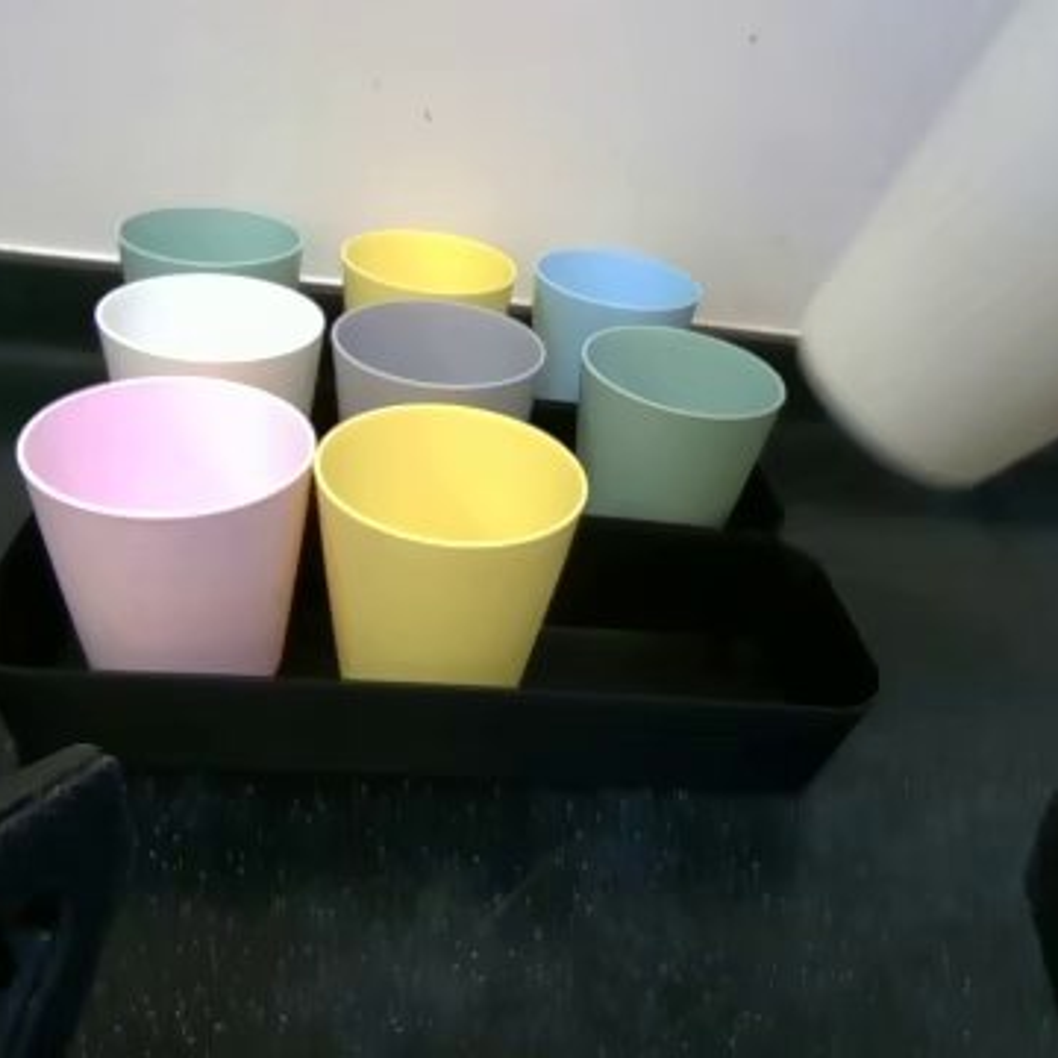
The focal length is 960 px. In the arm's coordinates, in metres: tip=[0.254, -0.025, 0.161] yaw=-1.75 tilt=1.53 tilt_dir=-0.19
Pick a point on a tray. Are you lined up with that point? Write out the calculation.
Tray: at (404, 727)
Spot straight below the gripper: below the image
Error right in the image ≈ -0.029 m
Error up in the image ≈ 0.135 m
Image right, in the arm's axes = (cos(yaw), sin(yaw)) = (cos(-1.75), sin(-1.75)) = (-0.178, -0.984)
Image up, in the arm's axes = (-sin(yaw), cos(yaw)) = (0.984, -0.178)
Move = error right · image right + error up · image up = -0.029 · (-0.178, -0.984) + 0.135 · (0.984, -0.178) = (0.138, 0.005) m
Target = tip + move = (0.254, -0.025) + (0.138, 0.005) = (0.392, -0.020) m
Length of the move = √(0.138² + 0.005²) = 0.138 m
Lined up (within 0.02 m)? 0.138 ≥ 0.02, so no
